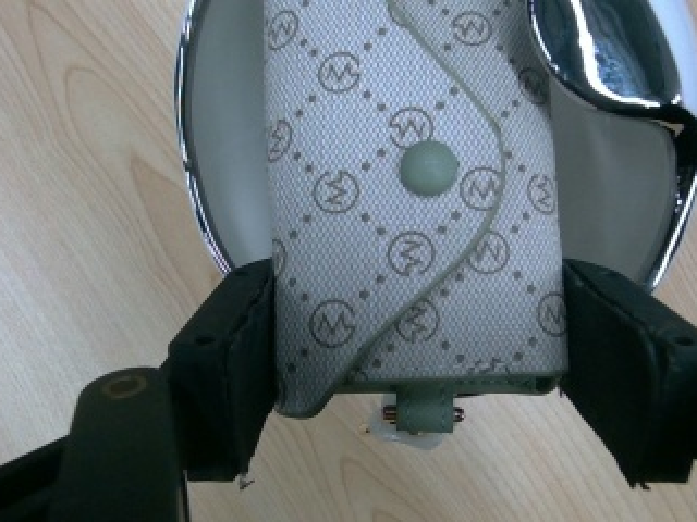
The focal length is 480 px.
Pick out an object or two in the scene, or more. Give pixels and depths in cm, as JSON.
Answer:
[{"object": "grey patterned key pouch", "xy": [410, 205], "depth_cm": 8.3}]

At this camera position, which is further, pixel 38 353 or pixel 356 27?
pixel 38 353

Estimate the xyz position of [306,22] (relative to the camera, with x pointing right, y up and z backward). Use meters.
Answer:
(-0.008, 0.044, -0.088)

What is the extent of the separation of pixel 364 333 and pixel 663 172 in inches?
3.01

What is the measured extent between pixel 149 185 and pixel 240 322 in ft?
0.474

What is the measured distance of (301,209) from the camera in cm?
8.6

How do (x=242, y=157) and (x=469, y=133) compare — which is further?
(x=242, y=157)

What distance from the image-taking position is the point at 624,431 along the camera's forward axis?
7.2 cm

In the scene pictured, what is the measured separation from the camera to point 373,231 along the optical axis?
8.4 centimetres

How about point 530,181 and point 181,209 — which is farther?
point 181,209

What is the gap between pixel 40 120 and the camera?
19.5 centimetres

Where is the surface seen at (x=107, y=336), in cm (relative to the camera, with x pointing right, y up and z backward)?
(-9.8, -3.1, -20.0)

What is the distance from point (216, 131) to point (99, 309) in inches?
4.21

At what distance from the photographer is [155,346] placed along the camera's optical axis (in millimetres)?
201

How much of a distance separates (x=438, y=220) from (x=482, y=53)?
0.033 m

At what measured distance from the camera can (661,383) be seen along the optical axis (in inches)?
2.49

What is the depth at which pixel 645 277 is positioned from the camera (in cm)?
10.2

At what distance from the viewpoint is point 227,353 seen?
6.8 cm
